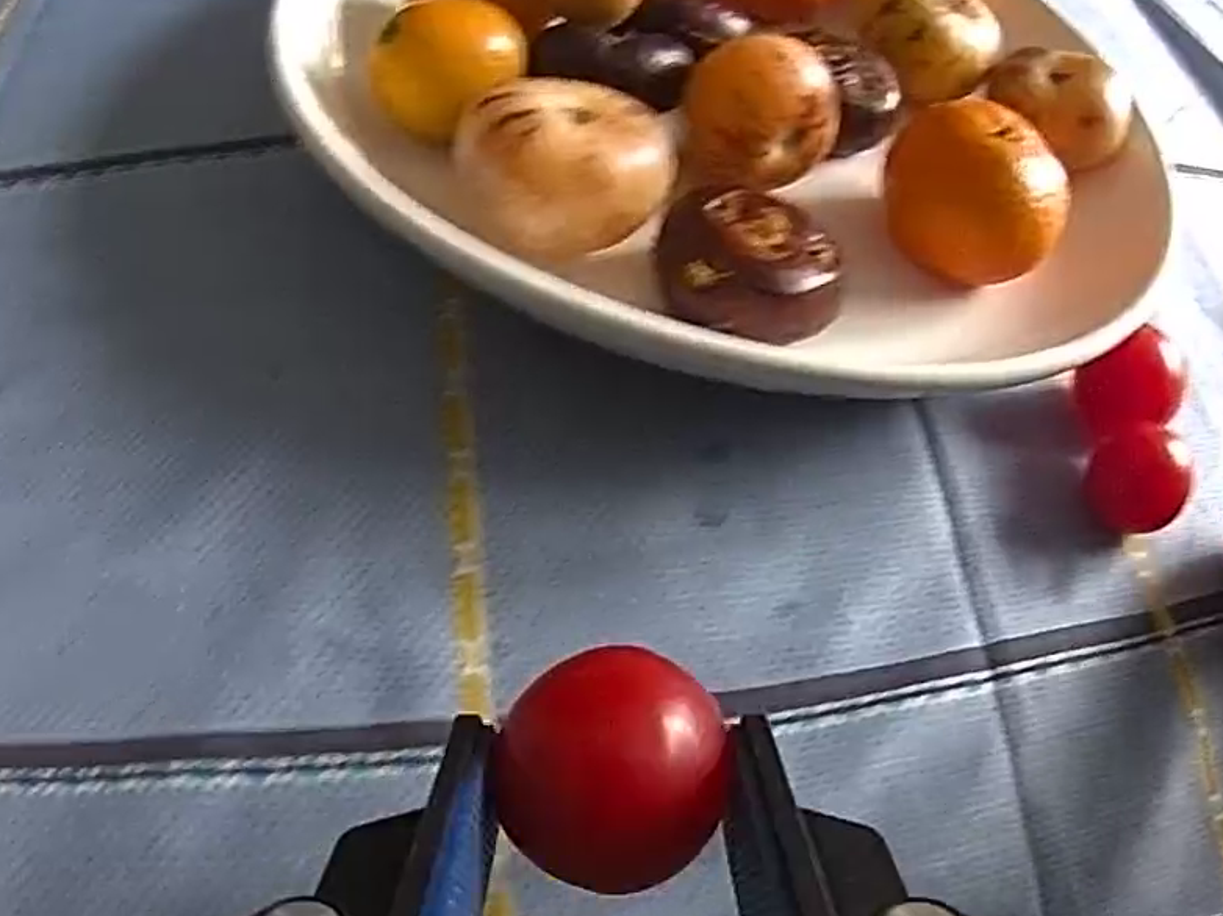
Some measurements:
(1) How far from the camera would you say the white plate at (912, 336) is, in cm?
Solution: Roughly 21.4 cm from the viewpoint.
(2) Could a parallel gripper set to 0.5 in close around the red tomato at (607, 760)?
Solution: No.
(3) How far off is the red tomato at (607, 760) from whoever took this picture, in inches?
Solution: Close to 4.2 in.
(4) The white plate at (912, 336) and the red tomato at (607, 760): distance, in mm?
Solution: About 146 mm apart.
